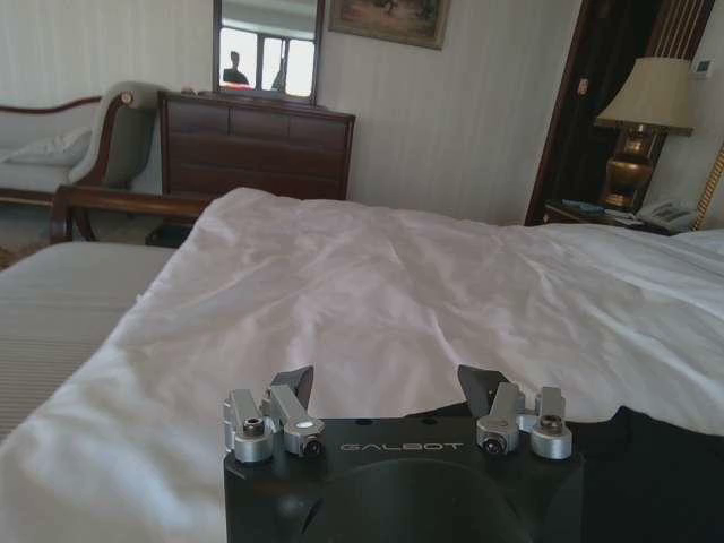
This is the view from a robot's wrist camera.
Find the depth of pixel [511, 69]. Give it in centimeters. It's roughly 317.1 cm from the lens.
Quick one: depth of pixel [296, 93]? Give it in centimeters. That's 300.1 cm.
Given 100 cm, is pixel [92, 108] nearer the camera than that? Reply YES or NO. NO
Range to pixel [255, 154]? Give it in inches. About 106.2 in from the camera.
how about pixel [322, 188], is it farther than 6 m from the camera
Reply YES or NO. NO
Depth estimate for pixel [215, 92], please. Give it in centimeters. About 287.8 cm.
